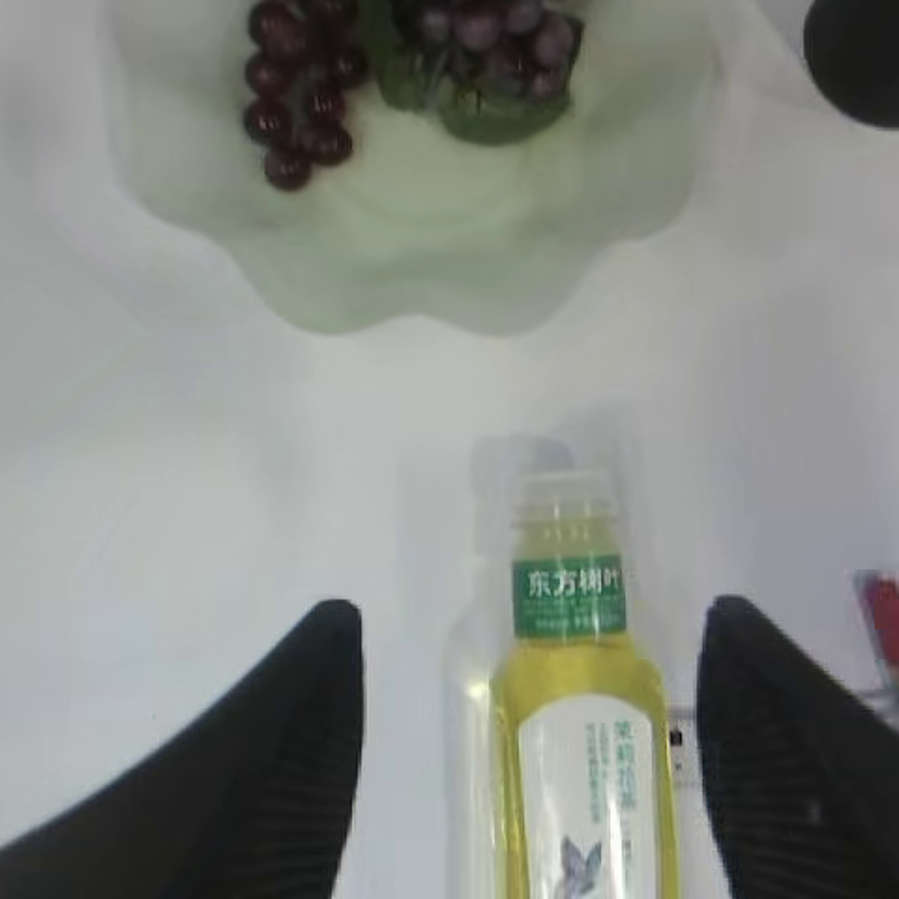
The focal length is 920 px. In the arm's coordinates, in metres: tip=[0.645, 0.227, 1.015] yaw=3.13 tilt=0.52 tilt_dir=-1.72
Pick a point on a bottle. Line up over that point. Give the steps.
Bottle: at (577, 712)
Spot straight below the gripper: (472, 589)
Gap right in the image ≈ 0.033 m
Gap up in the image ≈ -0.037 m
Image right, in the arm's axes = (cos(yaw), sin(yaw)) = (cos(3.13), sin(3.13)) = (-1.000, 0.012)
Image up, in the arm's axes = (-sin(yaw), cos(yaw)) = (-0.012, -1.000)
Move = gap right × image right + gap up × image up = 0.033 × (-1.000, 0.012) + (-0.037) × (-0.012, -1.000) = (-0.033, 0.037) m
Target = tip + move = (0.645, 0.227) + (-0.033, 0.037) = (0.612, 0.264) m
Length of the move = √((-0.033)² + 0.037²) = 0.050 m
Already lined up (within 0.02 m)? 0.050 ≥ 0.02, so no
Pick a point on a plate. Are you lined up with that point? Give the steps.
Plate: at (411, 263)
Spot straight below the gripper: (472, 589)
Gap right in the image ≈ -0.028 m
Gap up in the image ≈ 0.133 m
Image right, in the arm's axes = (cos(yaw), sin(yaw)) = (cos(3.13), sin(3.13)) = (-1.000, 0.012)
Image up, in the arm's axes = (-sin(yaw), cos(yaw)) = (-0.012, -1.000)
Move = gap right × image right + gap up × image up = -0.028 × (-1.000, 0.012) + 0.133 × (-0.012, -1.000) = (0.026, -0.133) m
Target = tip + move = (0.645, 0.227) + (0.026, -0.133) = (0.671, 0.094) m
Length of the move = √(0.026² + (-0.133)²) = 0.136 m
Lined up (within 0.02 m)? 0.136 ≥ 0.02, so no
